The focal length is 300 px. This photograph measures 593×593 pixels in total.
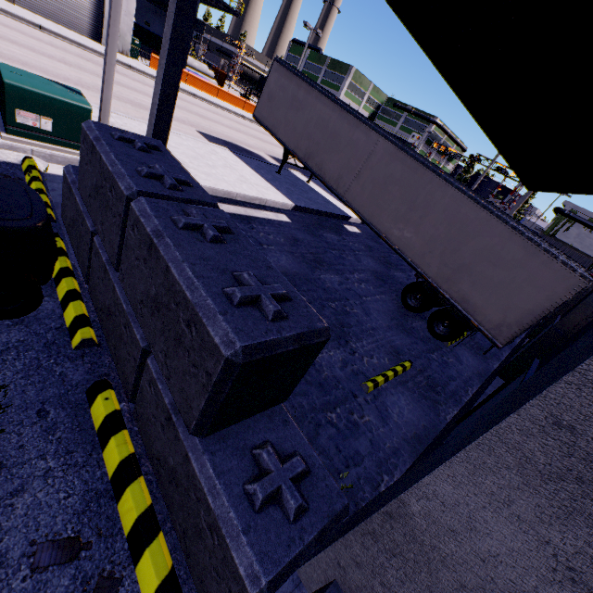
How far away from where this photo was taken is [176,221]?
258 centimetres

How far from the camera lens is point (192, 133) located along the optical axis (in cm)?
1446

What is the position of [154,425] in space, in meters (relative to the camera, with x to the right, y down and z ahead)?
(-1.28, 1.16, 2.66)

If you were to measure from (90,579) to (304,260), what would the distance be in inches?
323

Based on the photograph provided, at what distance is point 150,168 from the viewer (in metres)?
3.32

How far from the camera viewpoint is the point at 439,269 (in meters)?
9.55

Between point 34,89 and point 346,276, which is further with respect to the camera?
point 346,276

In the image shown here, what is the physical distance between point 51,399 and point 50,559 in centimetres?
129

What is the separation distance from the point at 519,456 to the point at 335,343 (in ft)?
18.2

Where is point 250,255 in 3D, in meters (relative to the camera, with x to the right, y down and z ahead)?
(-0.42, -0.38, 2.73)

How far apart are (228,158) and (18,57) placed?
8.76m

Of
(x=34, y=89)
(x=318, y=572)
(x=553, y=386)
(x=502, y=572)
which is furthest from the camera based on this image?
(x=34, y=89)

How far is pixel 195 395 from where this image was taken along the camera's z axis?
6.73ft

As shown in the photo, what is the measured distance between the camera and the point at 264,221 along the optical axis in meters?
10.2

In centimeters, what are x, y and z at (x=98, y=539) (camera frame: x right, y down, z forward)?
(-149, 183, 223)

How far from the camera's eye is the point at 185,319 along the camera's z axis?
208 centimetres

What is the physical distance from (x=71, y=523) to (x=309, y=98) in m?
14.8

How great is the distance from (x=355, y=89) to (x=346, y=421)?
274 feet

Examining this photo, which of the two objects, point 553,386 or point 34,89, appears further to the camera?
point 34,89

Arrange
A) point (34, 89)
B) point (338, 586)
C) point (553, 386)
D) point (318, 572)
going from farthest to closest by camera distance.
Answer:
point (34, 89), point (318, 572), point (338, 586), point (553, 386)

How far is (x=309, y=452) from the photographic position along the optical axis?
8.41 ft

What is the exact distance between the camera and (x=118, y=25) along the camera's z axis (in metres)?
6.06

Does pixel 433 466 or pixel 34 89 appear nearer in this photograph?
pixel 433 466
